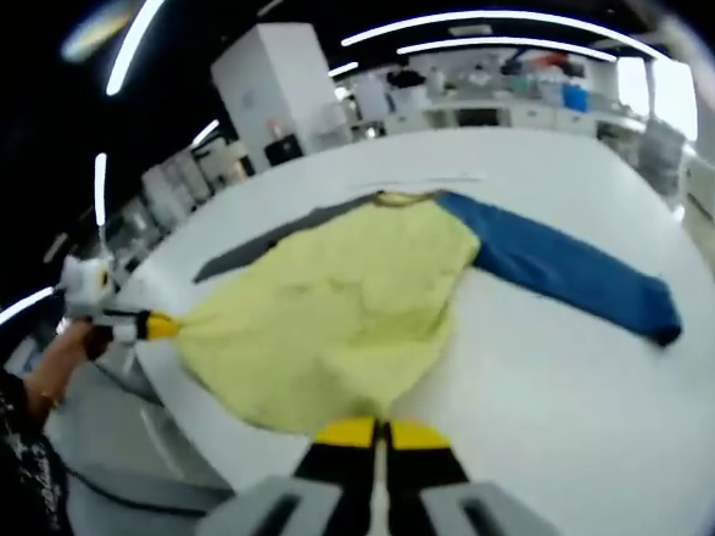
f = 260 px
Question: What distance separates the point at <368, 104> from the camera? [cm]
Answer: Approx. 216.9 cm.

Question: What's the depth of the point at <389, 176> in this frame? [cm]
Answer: Approx. 58.5 cm.

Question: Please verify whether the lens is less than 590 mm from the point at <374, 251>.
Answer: Yep.

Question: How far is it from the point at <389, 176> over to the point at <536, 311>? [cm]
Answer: Approx. 48.1 cm.

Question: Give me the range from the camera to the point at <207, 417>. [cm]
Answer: Approx. 21.5 cm.

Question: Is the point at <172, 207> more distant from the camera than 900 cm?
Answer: Nope.

